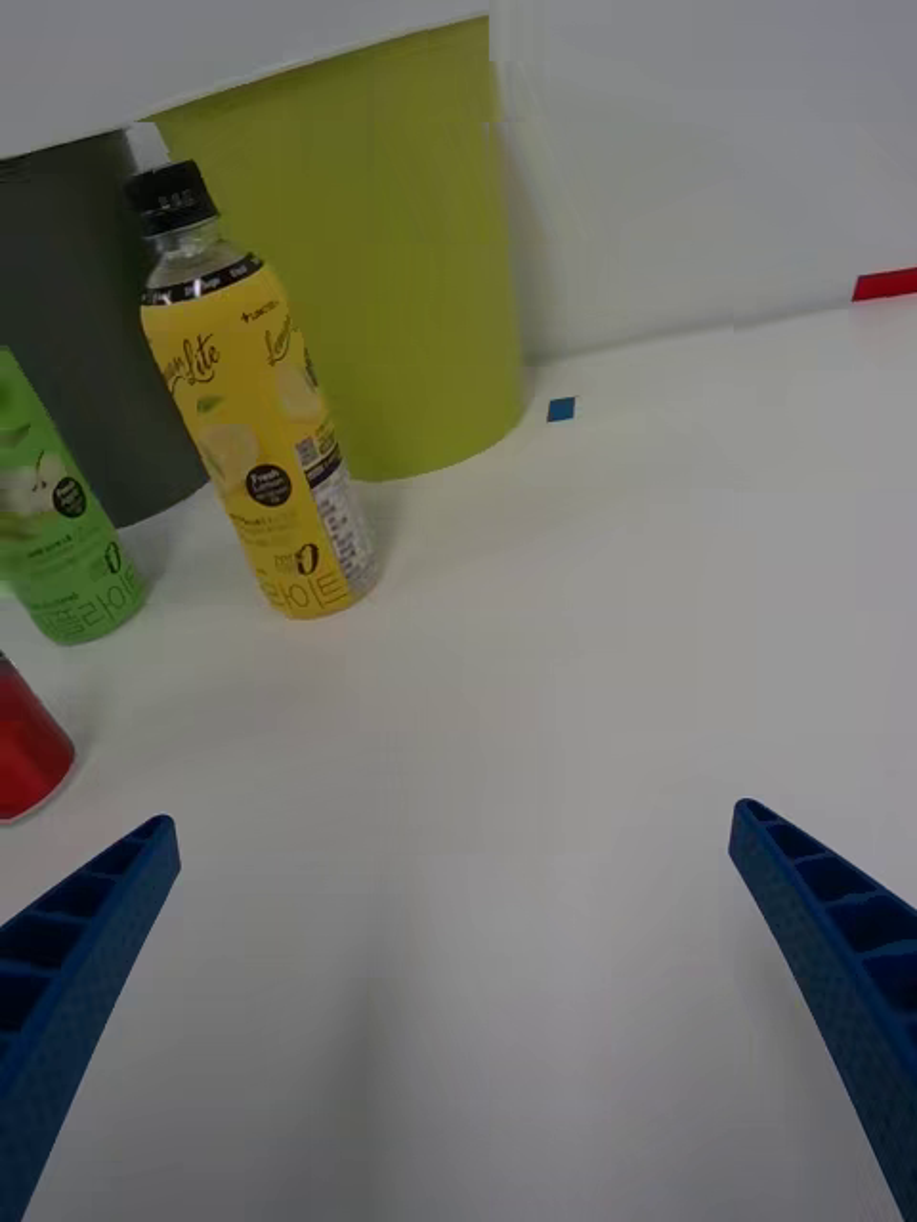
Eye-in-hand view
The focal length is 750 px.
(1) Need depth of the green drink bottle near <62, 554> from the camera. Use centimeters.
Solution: 39.5
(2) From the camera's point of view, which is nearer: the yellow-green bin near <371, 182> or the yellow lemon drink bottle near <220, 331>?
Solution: yellow lemon drink bottle
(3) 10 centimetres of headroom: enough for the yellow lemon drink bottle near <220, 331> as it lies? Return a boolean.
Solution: False
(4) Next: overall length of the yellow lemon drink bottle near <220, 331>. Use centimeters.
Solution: 20.4
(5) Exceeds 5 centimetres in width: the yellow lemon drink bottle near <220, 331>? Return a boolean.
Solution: True
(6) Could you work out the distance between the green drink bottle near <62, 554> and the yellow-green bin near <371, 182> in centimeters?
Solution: 25.4
